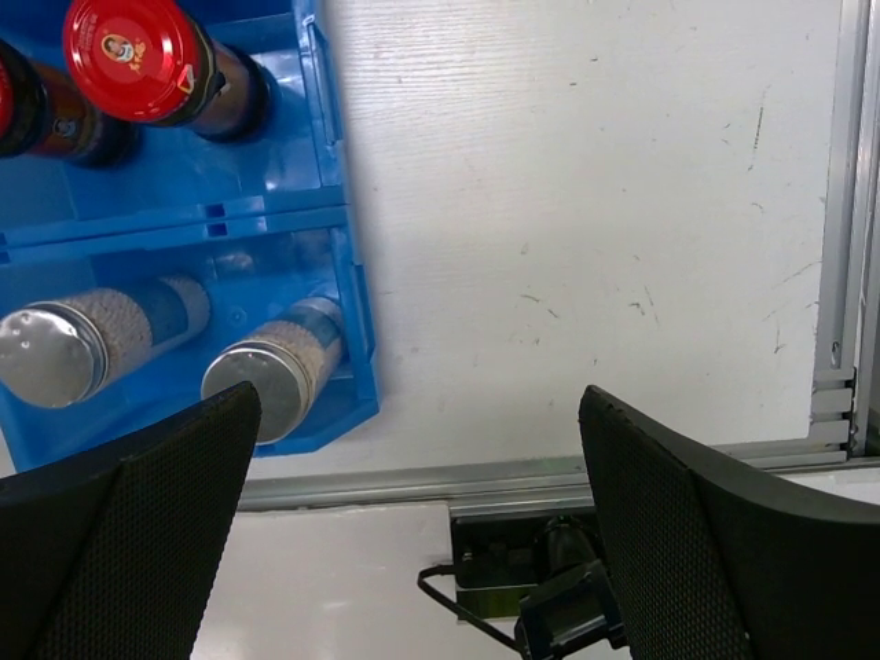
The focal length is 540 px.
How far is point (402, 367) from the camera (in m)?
0.448
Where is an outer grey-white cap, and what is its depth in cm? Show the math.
Pixel: (52, 363)
Edge pixels: (52, 305), (52, 407)
Span in the image = 407 - 305 = 102 px
Physical span ≈ 5.7 cm
Distance = focal length · physical span / span in the image = 540 · 5.7 / 102 = 30.2 cm
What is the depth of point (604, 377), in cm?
44.6
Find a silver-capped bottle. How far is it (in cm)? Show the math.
Pixel: (292, 354)
Edge pixels: (251, 335), (320, 392)
Span in the image = √((320 - 251)² + (392 - 335)²) = 89 px
Physical span ≈ 5.1 cm
Distance = focal length · physical span / span in the image = 540 · 5.1 / 89 = 30.9 cm
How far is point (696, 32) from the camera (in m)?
0.382
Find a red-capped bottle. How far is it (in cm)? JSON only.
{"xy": [145, 62], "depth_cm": 26.4}
